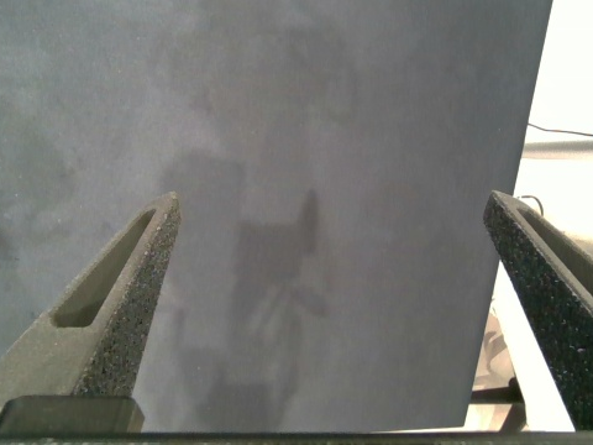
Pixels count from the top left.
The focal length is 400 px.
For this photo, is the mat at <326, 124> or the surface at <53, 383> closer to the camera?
surface at <53, 383>
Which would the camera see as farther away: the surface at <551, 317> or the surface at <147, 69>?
surface at <147, 69>
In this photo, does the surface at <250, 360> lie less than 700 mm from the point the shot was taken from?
Yep
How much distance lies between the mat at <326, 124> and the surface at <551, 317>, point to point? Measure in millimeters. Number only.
269
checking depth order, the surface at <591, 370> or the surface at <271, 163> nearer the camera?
surface at <591, 370>
